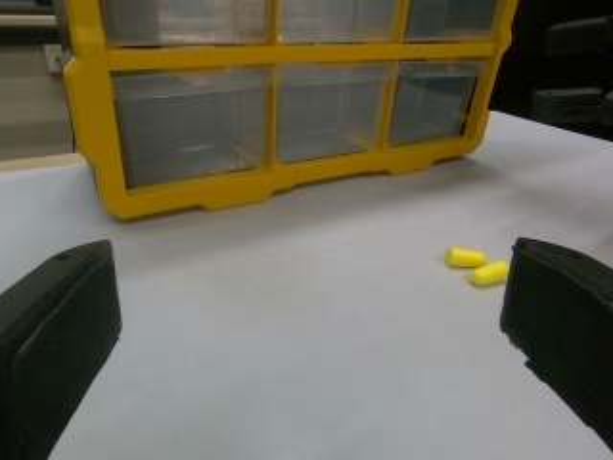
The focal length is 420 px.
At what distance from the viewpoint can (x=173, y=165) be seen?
0.308m

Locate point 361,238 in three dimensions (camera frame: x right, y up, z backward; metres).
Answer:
(0.039, -0.006, -0.308)

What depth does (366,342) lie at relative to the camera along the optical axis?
8.53 inches

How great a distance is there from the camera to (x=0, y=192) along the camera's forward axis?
0.326 meters

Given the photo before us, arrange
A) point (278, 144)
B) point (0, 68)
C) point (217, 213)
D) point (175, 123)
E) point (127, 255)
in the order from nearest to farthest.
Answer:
point (127, 255) → point (175, 123) → point (217, 213) → point (278, 144) → point (0, 68)

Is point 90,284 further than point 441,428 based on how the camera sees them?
No

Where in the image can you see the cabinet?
[284, 106]

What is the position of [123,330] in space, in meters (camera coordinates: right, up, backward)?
(-0.094, -0.052, -0.206)

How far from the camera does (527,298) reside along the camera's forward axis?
0.091 meters

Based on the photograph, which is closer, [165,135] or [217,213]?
[165,135]

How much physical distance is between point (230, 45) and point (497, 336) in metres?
0.249

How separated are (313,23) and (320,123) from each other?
8.0 centimetres

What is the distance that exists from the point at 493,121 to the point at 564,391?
0.635 meters

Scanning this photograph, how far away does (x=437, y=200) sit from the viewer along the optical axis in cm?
37.7

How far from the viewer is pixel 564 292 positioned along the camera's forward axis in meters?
0.082

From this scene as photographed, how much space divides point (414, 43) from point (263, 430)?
0.341 m

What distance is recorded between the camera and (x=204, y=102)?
0.298 m

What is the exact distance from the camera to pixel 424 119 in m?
0.427
